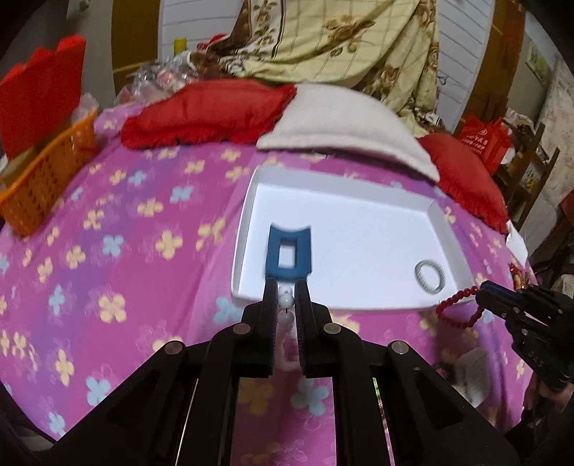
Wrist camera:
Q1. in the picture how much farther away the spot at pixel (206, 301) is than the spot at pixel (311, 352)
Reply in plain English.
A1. The depth of the spot at pixel (206, 301) minus the depth of the spot at pixel (311, 352) comes out to 143 mm.

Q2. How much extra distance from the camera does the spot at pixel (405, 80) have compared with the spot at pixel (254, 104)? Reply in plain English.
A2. The front-to-back separation from the spot at pixel (254, 104) back to the spot at pixel (405, 80) is 288 mm.

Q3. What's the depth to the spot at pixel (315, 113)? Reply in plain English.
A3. Relative to the camera, the spot at pixel (315, 113) sits at a depth of 400 mm.

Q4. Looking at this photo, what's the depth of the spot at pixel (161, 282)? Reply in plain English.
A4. Along the camera's viewing axis, the spot at pixel (161, 282) is 216 mm out.

